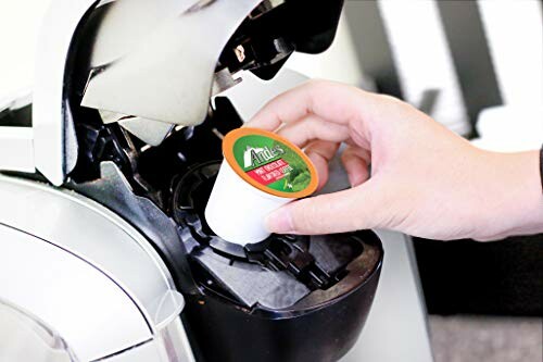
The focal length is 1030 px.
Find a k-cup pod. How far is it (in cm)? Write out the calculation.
Pixel: (256, 184)
Endpoints: (217, 235), (287, 140)
Size in pixels = sqrt((287 - 217)^2 + (235 - 140)^2) = 118 px
Actual size: about 5.6 cm
Distance from the camera = focal length * actual size / size in pixels = 1030 * 5.6 / 118 = 48.9 cm
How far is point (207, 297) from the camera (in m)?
0.488
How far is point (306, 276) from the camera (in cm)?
50.2
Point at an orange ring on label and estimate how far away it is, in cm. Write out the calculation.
Pixel: (254, 183)
Endpoints: (224, 138), (316, 188)
Size in pixels = sqrt((316 - 224)^2 + (188 - 138)^2) = 105 px
Actual size: about 5.0 cm
Distance from the camera = focal length * actual size / size in pixels = 1030 * 5.0 / 105 = 49.0 cm
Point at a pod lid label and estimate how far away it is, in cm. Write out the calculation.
Pixel: (269, 163)
Endpoints: (225, 138), (315, 187)
Size in pixels = sqrt((315 - 225)^2 + (187 - 138)^2) = 102 px
Actual size: about 5.0 cm
Distance from the camera = focal length * actual size / size in pixels = 1030 * 5.0 / 102 = 50.5 cm
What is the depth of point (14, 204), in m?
0.495
